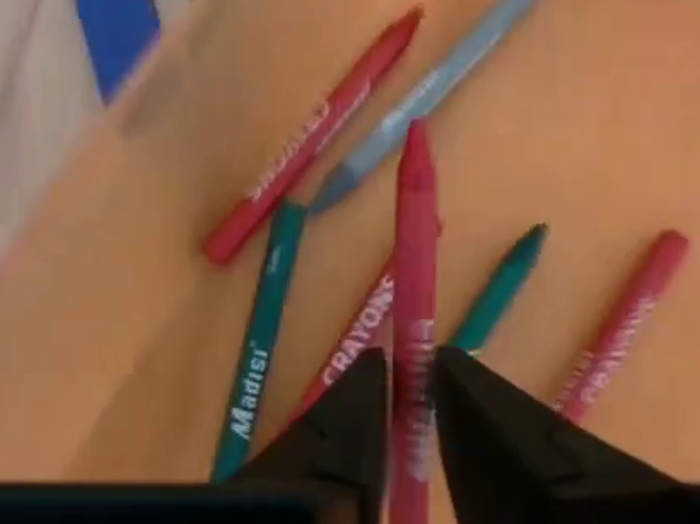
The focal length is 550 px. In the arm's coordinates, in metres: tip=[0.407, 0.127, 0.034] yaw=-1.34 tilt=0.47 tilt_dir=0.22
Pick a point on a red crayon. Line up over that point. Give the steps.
Red crayon: at (414, 272)
Going straight down, the gripper lands at: (407, 367)
Error right in the image: about 0.000 m
Error up in the image: about 0.017 m
Image right, in the arm's axes = (cos(yaw), sin(yaw)) = (cos(-1.34), sin(-1.34)) = (0.229, -0.973)
Image up, in the arm's axes = (-sin(yaw), cos(yaw)) = (0.973, 0.229)
Move = error right * image right + error up * image up = 0.000 * (0.229, -0.973) + 0.017 * (0.973, 0.229) = (0.017, 0.004) m
Goal = tip + move = (0.407, 0.127) + (0.017, 0.004) = (0.424, 0.131) m
Distance to move = sqrt(0.017^2 + 0.004^2) = 0.017 m
Lined up already (within 0.02 m)? 0.017 < 0.02, so yes
